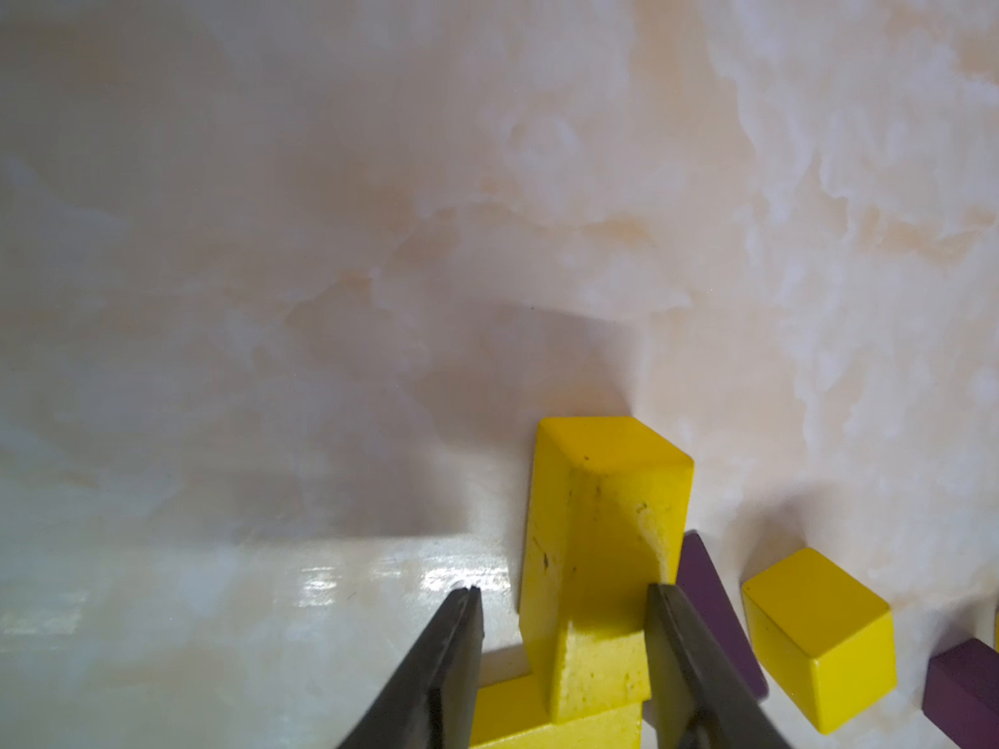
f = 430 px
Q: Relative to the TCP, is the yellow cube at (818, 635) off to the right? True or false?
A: True
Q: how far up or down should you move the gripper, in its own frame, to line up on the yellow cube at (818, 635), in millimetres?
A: Down: 31 millimetres
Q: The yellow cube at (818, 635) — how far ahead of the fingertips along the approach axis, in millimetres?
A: About 15 millimetres
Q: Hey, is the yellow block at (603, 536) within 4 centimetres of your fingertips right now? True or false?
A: True
